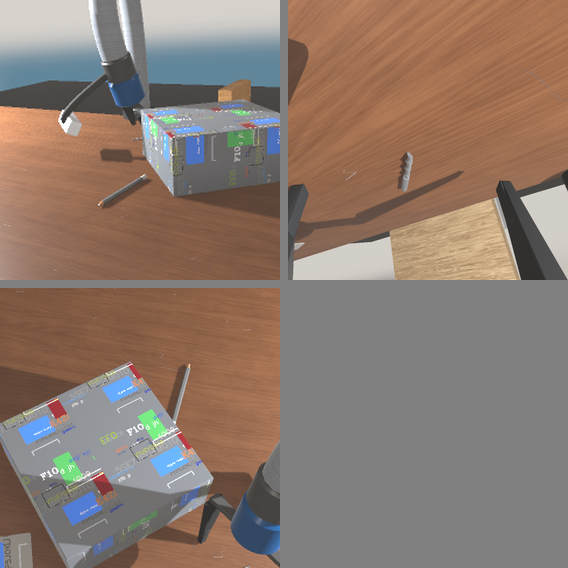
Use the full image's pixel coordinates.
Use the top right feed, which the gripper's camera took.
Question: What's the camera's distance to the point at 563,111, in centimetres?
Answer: 11.7 centimetres

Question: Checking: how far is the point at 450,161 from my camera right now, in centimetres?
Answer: 14.8 centimetres

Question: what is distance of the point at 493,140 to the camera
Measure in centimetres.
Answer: 13.2 centimetres

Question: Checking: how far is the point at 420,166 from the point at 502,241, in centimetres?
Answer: 116.1 centimetres

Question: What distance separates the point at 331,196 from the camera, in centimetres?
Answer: 16.2 centimetres

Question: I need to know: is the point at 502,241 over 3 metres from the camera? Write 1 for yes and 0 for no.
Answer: 0

